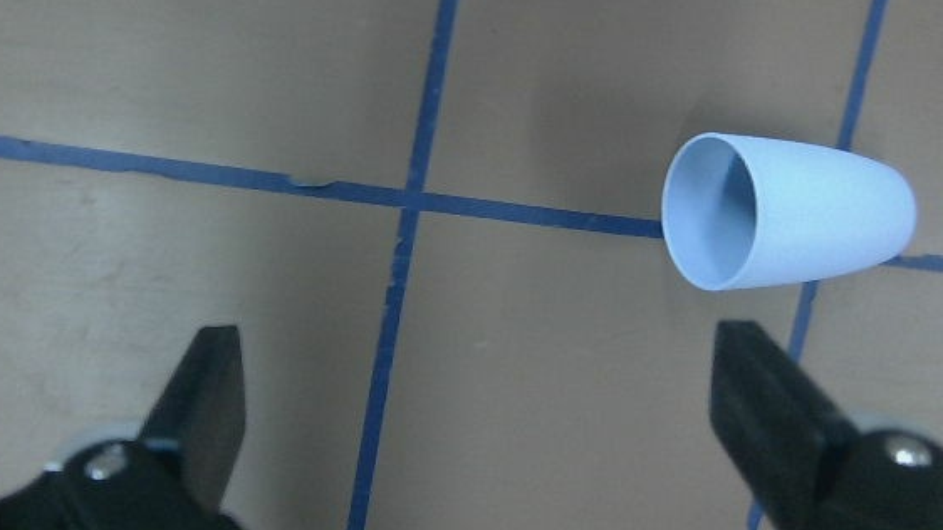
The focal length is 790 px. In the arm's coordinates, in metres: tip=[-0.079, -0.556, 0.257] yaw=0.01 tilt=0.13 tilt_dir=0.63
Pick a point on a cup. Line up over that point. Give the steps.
Cup: pixel (762, 213)
Going straight down, the gripper lands at: (402, 163)
Gap right in the picture ≈ 0.155 m
Gap up in the picture ≈ -0.016 m
Picture right, in the arm's axes = (cos(yaw), sin(yaw)) = (cos(0.01), sin(0.01)) = (1.000, 0.010)
Picture up, in the arm's axes = (-sin(yaw), cos(yaw)) = (-0.010, 1.000)
Move = gap right * picture right + gap up * picture up = 0.155 * (1.000, 0.010) + (-0.016) * (-0.010, 1.000) = (0.155, -0.014) m
New position = tip + move = (-0.079, -0.556) + (0.155, -0.014) = (0.076, -0.570) m
Distance to move = sqrt(0.155^2 + (-0.014)^2) = 0.156 m
Lined up already (within 0.02 m)? 0.156 >= 0.02, so no
